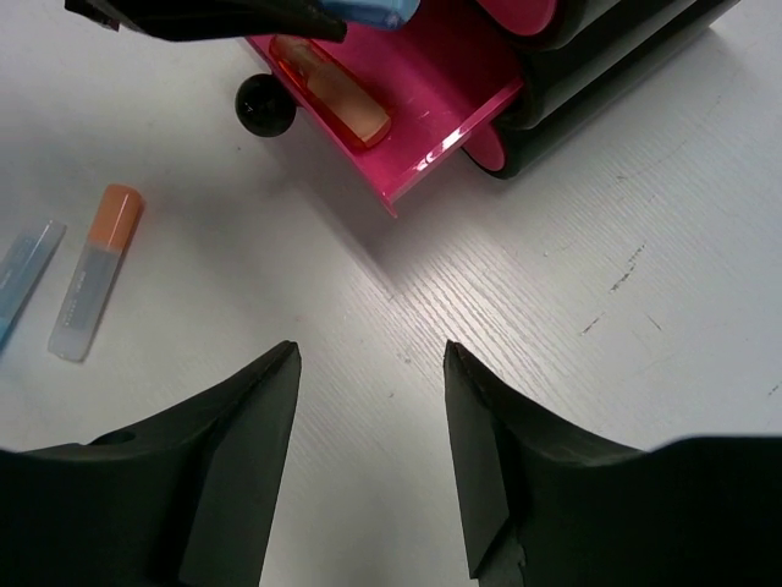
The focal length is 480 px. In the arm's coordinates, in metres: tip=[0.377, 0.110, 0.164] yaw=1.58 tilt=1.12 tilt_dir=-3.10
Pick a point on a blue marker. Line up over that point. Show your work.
Blue marker: at (22, 265)
Going straight down, the gripper lands at: (396, 383)
Error right in the picture ≈ -0.249 m
Error up in the picture ≈ 0.073 m
Picture right, in the arm's axes = (cos(yaw), sin(yaw)) = (cos(1.58), sin(1.58)) = (-0.009, 1.000)
Picture up, in the arm's axes = (-sin(yaw), cos(yaw)) = (-1.000, -0.009)
Move = error right * picture right + error up * picture up = -0.249 * (-0.009, 1.000) + 0.073 * (-1.000, -0.009) = (-0.071, -0.250) m
Goal = tip + move = (0.377, 0.110) + (-0.071, -0.250) = (0.306, -0.140) m
Length of the move = sqrt((-0.071)^2 + (-0.250)^2) = 0.260 m
Lined up before moving (within 0.02 m)? 0.260 >= 0.02, so no
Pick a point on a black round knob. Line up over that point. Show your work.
Black round knob: at (264, 103)
Going straight down, the gripper lands at: (396, 383)
Error right in the picture ≈ -0.064 m
Error up in the picture ≈ 0.134 m
Picture right, in the arm's axes = (cos(yaw), sin(yaw)) = (cos(1.58), sin(1.58)) = (-0.009, 1.000)
Picture up, in the arm's axes = (-sin(yaw), cos(yaw)) = (-1.000, -0.009)
Move = error right * picture right + error up * picture up = -0.064 * (-0.009, 1.000) + 0.134 * (-1.000, -0.009) = (-0.133, -0.065) m
Goal = tip + move = (0.377, 0.110) + (-0.133, -0.065) = (0.244, 0.045) m
Length of the move = sqrt((-0.133)^2 + (-0.065)^2) = 0.148 m
Lined up before moving (within 0.02 m)? 0.148 >= 0.02, so no
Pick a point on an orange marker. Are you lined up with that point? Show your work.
Orange marker: at (120, 208)
Going straight down, the gripper lands at: (396, 383)
Error right in the picture ≈ -0.184 m
Error up in the picture ≈ 0.111 m
Picture right, in the arm's axes = (cos(yaw), sin(yaw)) = (cos(1.58), sin(1.58)) = (-0.009, 1.000)
Picture up, in the arm's axes = (-sin(yaw), cos(yaw)) = (-1.000, -0.009)
Move = error right * picture right + error up * picture up = -0.184 * (-0.009, 1.000) + 0.111 * (-1.000, -0.009) = (-0.109, -0.185) m
Goal = tip + move = (0.377, 0.110) + (-0.109, -0.185) = (0.268, -0.075) m
Length of the move = sqrt((-0.109)^2 + (-0.185)^2) = 0.215 m
Lined up (within 0.02 m)? 0.215 >= 0.02, so no
